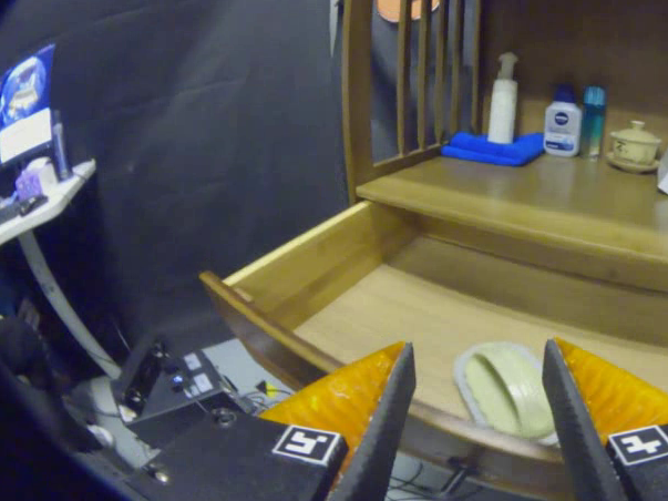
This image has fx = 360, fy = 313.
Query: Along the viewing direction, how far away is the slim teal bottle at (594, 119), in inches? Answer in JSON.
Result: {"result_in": 15.8}
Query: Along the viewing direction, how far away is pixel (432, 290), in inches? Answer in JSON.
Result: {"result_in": 16.0}
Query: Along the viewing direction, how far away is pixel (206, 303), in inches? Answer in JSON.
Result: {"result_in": 50.5}
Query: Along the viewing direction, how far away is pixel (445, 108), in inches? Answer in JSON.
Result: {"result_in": 20.5}
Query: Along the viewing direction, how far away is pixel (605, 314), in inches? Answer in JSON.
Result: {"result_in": 11.4}
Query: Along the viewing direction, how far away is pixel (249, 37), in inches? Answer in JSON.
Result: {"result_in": 37.2}
